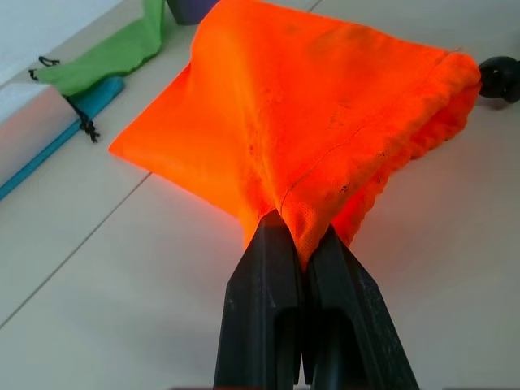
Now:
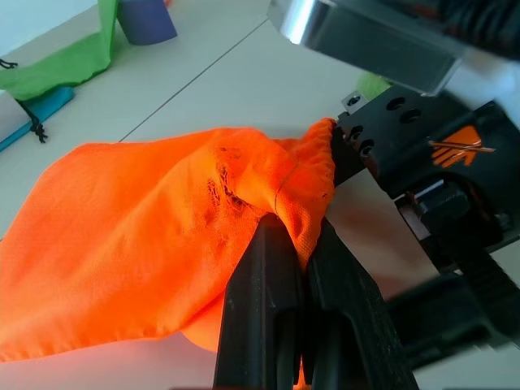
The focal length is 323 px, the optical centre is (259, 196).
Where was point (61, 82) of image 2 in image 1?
[109, 72]
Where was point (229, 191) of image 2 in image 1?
moved
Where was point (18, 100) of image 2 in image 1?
[64, 95]
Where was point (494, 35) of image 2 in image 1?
moved
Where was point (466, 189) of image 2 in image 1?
out of view
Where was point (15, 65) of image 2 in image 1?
[58, 62]
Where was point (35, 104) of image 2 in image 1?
[83, 99]
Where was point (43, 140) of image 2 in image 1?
[95, 139]
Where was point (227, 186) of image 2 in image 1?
moved
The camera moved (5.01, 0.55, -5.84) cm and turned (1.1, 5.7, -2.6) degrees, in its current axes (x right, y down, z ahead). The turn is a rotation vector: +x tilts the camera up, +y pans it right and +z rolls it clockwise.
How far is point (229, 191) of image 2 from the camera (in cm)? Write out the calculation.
Match in image 1: it moved, so can't triangulate
Depth by eye ≈ 10.4 cm
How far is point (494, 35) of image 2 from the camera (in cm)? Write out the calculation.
Match in image 1: it moved, so can't triangulate
Depth by eye ≈ 6.5 cm
